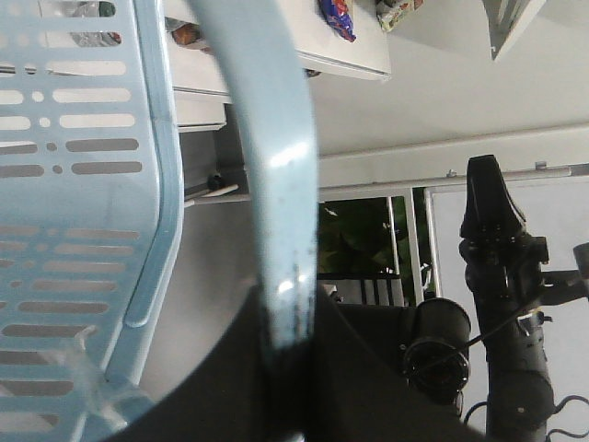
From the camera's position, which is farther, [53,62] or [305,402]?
[53,62]

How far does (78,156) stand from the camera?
29.5 cm

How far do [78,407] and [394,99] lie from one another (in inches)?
53.29

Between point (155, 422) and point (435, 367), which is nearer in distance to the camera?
point (155, 422)

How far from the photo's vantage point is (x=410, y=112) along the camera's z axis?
141.6 cm

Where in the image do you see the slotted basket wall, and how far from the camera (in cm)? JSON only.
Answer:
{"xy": [84, 184], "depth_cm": 30.0}

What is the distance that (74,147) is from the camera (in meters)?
0.293

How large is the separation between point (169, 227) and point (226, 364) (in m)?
0.234

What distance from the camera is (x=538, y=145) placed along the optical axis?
1.308 metres

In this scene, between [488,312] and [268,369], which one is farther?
[488,312]

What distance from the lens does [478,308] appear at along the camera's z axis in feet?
1.421

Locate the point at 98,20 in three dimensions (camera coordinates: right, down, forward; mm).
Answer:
(-106, -102, 260)

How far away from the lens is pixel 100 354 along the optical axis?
0.225 metres

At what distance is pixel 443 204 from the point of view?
1.210 metres

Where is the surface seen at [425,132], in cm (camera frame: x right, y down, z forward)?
(43.8, -21.0, 141.6)

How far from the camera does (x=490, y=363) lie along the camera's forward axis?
431mm

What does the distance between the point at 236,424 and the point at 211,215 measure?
1601mm

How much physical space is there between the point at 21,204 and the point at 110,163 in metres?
0.066
